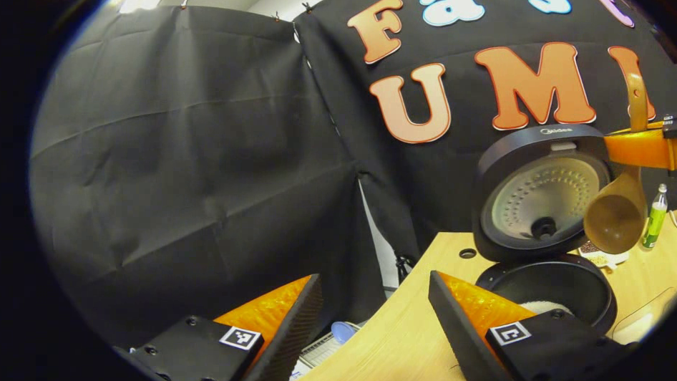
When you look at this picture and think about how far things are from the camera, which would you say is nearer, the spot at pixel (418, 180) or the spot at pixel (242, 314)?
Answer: spot at pixel (242, 314)
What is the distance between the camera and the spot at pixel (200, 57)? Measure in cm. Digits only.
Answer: 55
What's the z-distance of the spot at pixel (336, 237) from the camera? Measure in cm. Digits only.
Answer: 100
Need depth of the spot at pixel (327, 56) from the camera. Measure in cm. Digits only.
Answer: 94
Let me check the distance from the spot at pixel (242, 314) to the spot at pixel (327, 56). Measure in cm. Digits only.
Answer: 118
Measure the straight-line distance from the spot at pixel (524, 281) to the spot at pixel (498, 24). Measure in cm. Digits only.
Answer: 84
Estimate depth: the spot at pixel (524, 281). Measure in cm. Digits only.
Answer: 27
